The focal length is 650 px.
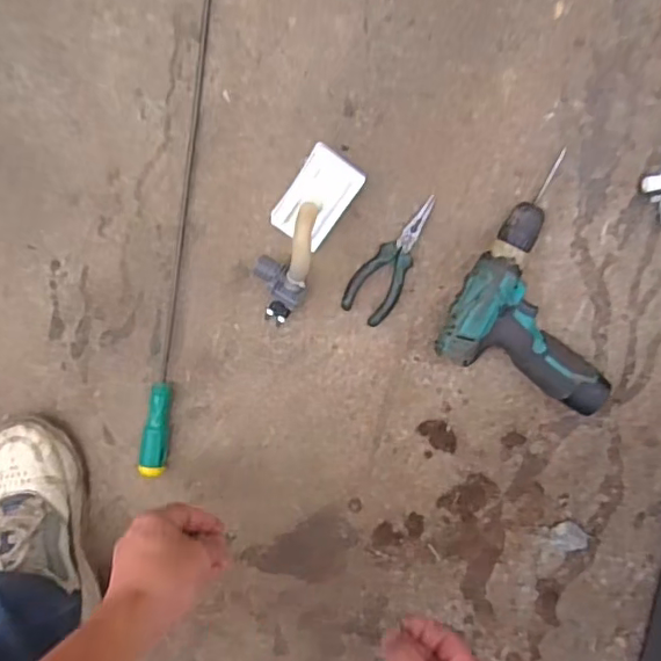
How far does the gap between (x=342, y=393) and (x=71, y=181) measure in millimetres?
394

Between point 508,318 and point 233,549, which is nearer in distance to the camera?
point 508,318

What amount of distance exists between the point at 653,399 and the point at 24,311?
74.9 cm

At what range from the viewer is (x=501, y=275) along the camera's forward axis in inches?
27.35

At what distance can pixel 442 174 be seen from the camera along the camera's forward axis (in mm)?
719

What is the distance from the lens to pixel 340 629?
2.662 ft

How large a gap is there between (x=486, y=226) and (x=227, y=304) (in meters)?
0.31

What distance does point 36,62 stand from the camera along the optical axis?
726 mm

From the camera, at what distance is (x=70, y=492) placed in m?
0.77

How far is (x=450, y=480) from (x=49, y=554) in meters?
0.46

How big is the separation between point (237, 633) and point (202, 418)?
0.27 metres

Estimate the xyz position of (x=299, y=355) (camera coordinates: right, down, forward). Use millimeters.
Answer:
(-35, 30, 773)

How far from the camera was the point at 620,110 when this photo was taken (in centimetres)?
69.6

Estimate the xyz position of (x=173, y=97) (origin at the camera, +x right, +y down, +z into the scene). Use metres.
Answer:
(-0.169, -0.252, 0.719)

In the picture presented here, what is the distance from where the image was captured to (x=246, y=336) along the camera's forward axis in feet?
2.55

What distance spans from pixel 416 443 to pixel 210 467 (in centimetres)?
25.5

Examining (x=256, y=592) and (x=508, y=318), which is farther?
(x=256, y=592)

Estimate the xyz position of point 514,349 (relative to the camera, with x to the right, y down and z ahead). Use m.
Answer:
(0.204, 0.021, 0.714)

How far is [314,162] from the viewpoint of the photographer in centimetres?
69.0

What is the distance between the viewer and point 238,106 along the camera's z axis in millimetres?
716
